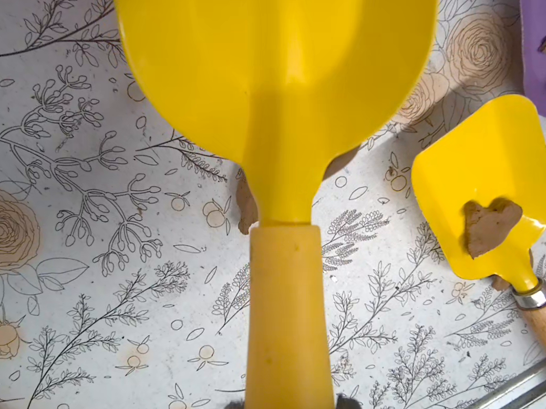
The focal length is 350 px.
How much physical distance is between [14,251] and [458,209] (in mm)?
235

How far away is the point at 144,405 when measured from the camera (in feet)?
0.677

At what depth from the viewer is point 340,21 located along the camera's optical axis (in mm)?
84

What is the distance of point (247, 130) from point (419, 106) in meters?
0.133

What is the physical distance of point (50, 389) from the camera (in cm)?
20.2

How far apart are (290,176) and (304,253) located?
17 mm

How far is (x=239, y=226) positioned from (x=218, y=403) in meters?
0.103

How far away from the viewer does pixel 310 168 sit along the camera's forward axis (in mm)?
84

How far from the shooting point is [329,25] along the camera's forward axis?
0.084m

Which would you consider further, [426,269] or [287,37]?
[426,269]

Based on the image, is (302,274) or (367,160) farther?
(367,160)

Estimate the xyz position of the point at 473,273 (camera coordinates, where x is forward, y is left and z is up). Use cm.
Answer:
(19.7, -11.5, -3.7)

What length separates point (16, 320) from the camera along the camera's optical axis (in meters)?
0.194

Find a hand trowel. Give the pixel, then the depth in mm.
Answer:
(279,35), 86 mm

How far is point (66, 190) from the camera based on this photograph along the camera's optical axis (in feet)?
0.602

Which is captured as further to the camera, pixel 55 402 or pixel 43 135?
pixel 55 402

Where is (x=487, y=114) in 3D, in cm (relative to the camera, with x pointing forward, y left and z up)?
(17.0, -10.5, 4.1)

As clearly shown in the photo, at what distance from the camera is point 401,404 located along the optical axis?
0.217 m
